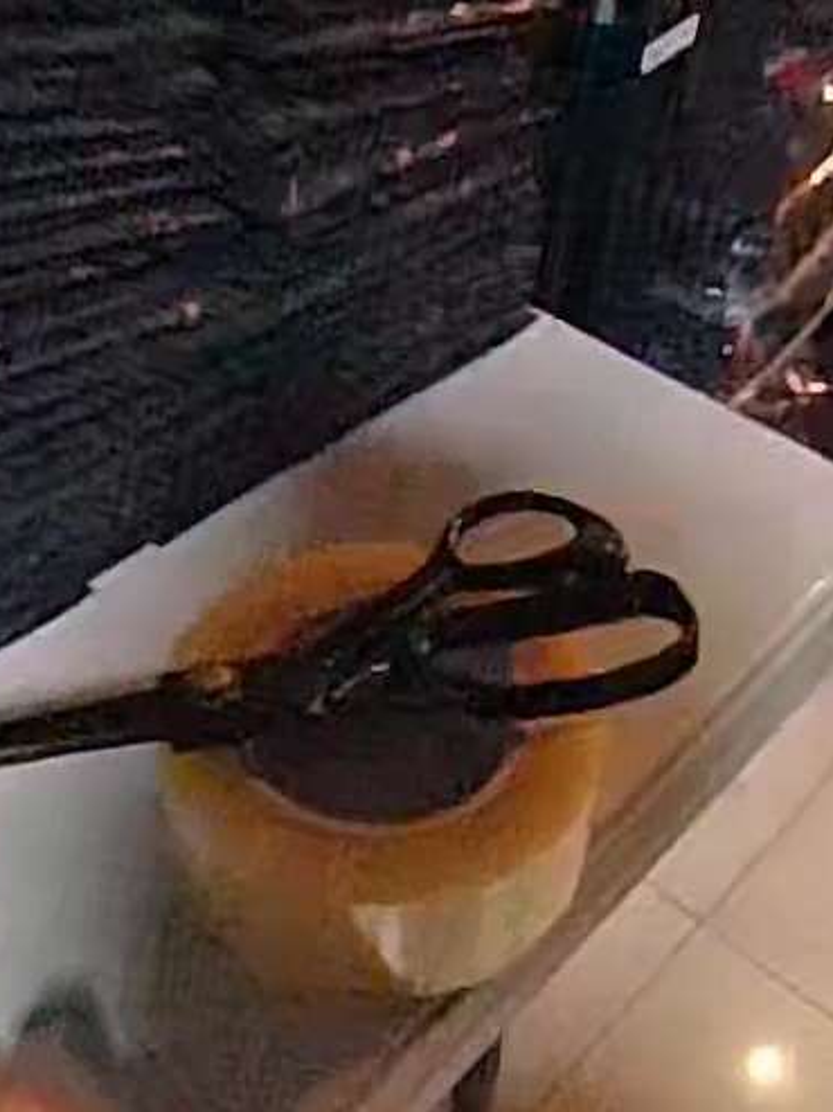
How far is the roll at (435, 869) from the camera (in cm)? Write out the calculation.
Edges: (381, 542), (381, 998)
Physical span ≈ 12.7 cm
Span in the image = 998 − 542 = 456 px
Focal length ≈ 1440 px
Depth = focal length × physical span ÷ span in the image = 1440 × 12.7 ÷ 456 = 40.1 cm
